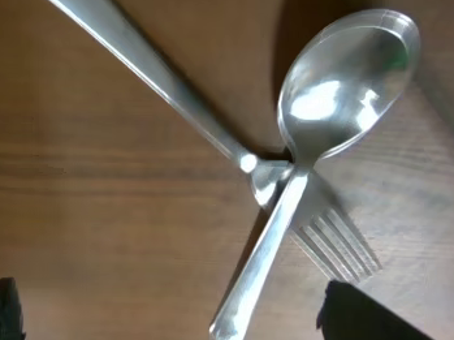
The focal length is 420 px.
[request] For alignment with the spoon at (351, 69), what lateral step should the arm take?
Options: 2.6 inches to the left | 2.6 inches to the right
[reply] 2.6 inches to the right
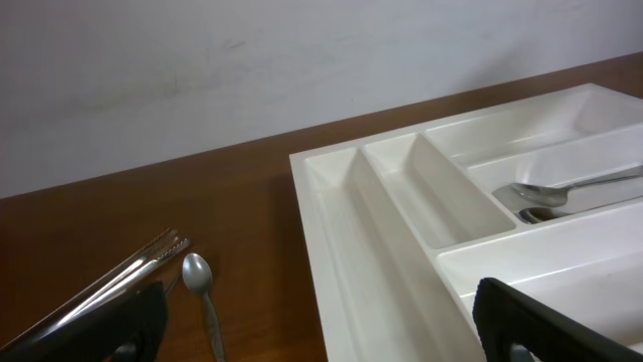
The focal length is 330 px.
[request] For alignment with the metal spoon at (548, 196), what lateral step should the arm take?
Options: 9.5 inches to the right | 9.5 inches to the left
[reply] 9.5 inches to the right
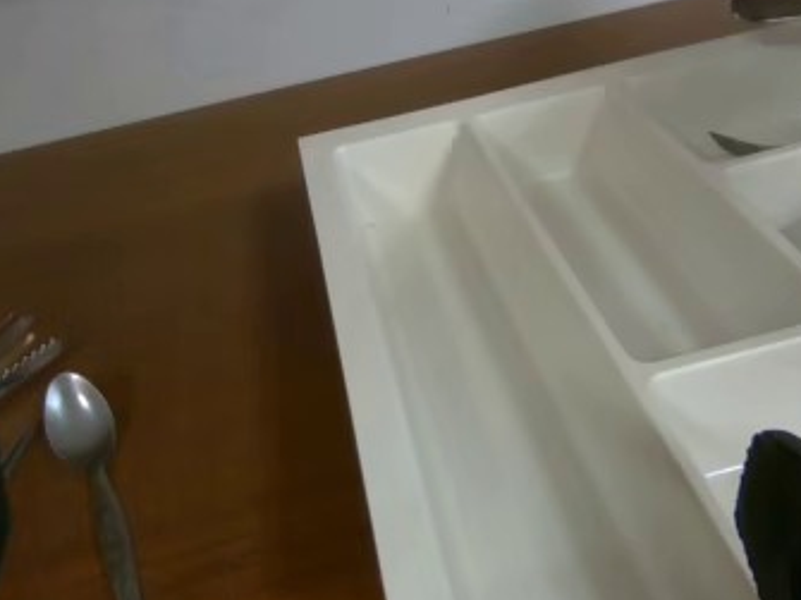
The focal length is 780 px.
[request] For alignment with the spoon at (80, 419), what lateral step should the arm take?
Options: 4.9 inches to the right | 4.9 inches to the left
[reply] 4.9 inches to the left
